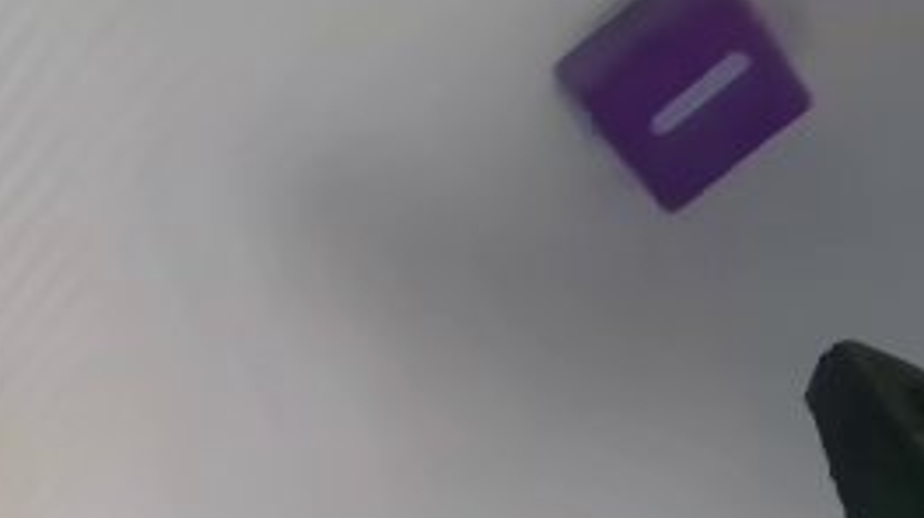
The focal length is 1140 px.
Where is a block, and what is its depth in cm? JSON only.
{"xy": [680, 78], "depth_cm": 18.3}
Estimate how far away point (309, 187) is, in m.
0.207
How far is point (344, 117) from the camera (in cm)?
20.0
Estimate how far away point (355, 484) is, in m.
0.241
